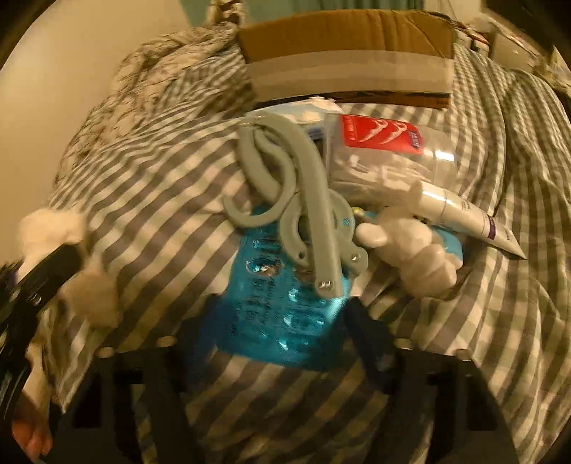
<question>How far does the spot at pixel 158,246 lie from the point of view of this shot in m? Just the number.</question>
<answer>0.119</answer>
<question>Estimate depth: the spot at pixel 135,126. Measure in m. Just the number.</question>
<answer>0.325</answer>
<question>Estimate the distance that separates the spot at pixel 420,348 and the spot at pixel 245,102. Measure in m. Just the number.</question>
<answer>0.317</answer>
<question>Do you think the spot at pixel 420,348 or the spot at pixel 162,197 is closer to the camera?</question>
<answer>spot at pixel 420,348</answer>
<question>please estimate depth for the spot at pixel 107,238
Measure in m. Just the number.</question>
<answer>0.108</answer>
